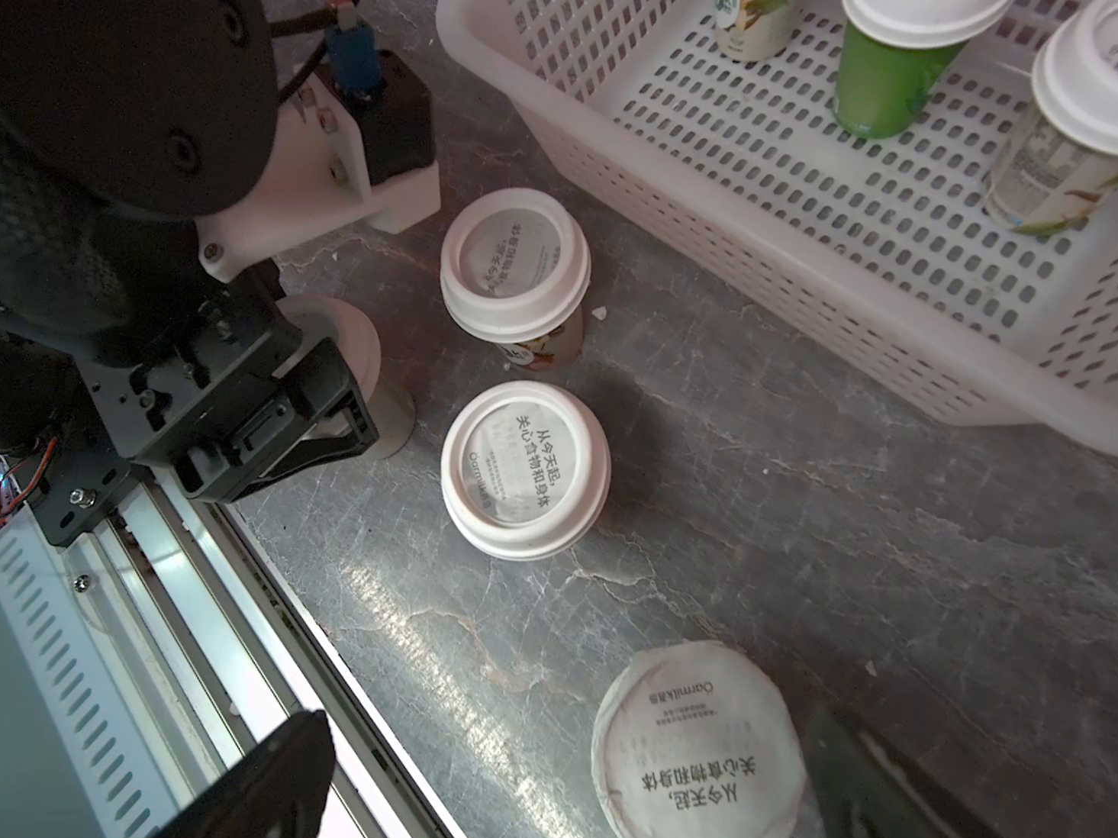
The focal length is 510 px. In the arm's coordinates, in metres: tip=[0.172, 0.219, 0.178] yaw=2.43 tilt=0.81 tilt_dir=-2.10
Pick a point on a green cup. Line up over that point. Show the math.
Green cup: pixel (884, 78)
Where the gripper would land: (615, 691)
Offset right in the picture ≈ 0.140 m
Offset up in the picture ≈ 0.268 m
Picture right, in the arm's axes = (cos(yaw), sin(yaw)) = (cos(2.43), sin(2.43)) = (-0.757, 0.653)
Picture up, in the arm's axes = (-sin(yaw), cos(yaw)) = (-0.653, -0.757)
Move = offset right × picture right + offset up × picture up = 0.140 × (-0.757, 0.653) + 0.268 × (-0.653, -0.757) = (-0.281, -0.111) m
New position = tip + move = (0.172, 0.219) + (-0.281, -0.111) = (-0.109, 0.108) m
Distance to move = √((-0.281)² + (-0.111)²) = 0.302 m
Lined up before the move (within 0.02 m)? 0.302 ≥ 0.02, so no
